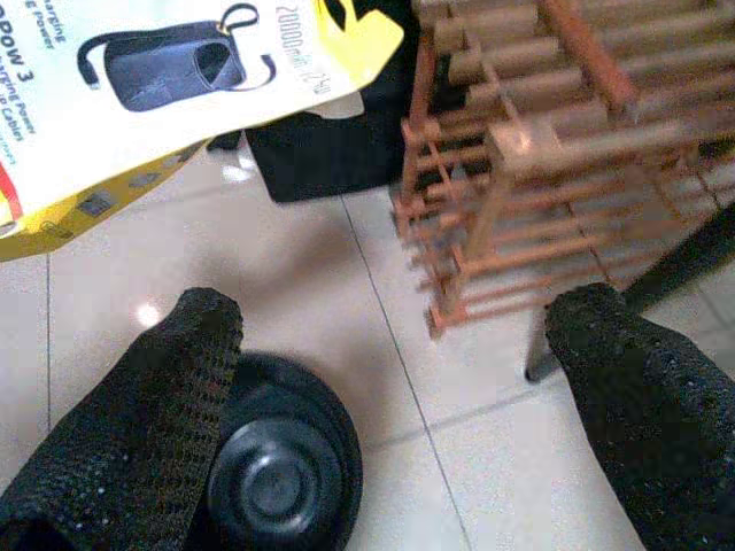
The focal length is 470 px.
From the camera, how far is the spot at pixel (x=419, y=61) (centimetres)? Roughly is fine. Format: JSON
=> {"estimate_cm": 50}
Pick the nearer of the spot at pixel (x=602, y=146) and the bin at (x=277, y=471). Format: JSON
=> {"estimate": "spot at pixel (x=602, y=146)"}
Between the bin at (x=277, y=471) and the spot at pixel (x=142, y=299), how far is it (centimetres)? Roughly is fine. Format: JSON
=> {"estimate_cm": 36}
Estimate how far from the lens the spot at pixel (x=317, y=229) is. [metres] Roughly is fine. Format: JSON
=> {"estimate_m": 0.81}
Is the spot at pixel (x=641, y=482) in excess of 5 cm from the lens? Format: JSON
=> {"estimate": true}
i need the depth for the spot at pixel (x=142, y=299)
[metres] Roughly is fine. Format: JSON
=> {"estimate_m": 0.76}
